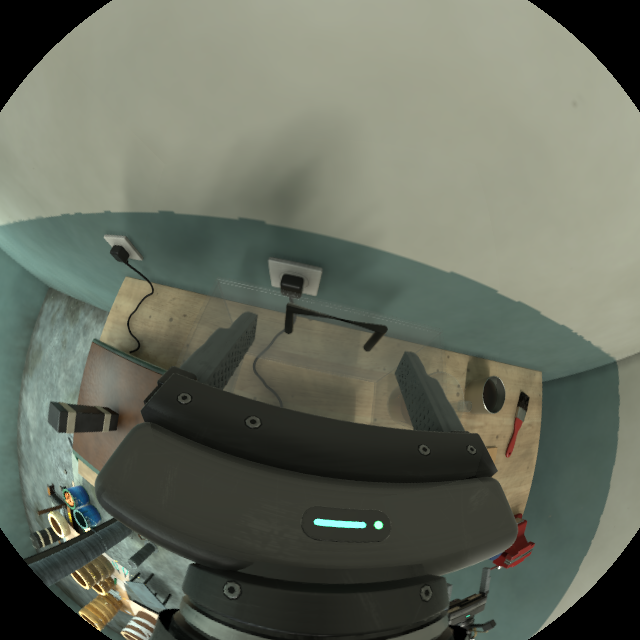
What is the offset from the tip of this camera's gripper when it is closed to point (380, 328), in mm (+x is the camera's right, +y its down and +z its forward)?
(38, -11, 14)

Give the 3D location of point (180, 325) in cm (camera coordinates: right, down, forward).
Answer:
(-34.5, 1.4, 49.7)

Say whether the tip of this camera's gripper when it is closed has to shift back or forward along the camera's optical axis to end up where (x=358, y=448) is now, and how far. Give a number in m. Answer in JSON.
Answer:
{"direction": "back", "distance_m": 0.097}

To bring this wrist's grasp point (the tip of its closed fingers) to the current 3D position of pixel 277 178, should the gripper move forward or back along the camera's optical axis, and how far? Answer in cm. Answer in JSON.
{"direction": "forward", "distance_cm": 4.8}

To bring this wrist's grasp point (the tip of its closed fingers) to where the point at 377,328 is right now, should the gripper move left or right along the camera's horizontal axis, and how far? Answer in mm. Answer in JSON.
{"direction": "right", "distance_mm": 35}

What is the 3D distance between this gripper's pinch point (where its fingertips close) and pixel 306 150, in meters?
0.169

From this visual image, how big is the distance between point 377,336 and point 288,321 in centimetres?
6.9

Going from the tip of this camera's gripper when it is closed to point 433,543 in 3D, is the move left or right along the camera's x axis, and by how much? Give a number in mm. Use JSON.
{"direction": "right", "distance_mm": 18}

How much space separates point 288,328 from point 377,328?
7.0 cm

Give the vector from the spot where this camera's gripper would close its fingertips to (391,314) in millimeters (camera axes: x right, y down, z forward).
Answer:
(134, -28, 285)

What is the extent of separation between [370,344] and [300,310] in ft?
0.212

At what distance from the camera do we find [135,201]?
23.5 cm

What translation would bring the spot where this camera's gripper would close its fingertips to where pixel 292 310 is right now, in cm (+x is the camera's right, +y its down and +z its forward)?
(-2.6, -2.4, 1.0)

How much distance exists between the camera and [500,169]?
12.4 cm

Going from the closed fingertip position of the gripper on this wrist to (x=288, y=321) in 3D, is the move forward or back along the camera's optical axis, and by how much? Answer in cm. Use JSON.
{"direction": "forward", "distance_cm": 2.2}

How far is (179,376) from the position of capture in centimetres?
6.0

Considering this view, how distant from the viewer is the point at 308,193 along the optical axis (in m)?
0.213

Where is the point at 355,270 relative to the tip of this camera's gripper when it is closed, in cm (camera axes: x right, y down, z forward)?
(4.5, -9.0, 17.6)

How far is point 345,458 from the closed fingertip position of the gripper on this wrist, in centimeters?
10.2

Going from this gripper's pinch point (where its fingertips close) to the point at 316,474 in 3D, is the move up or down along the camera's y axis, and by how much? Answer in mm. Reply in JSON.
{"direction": "down", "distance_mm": 19}
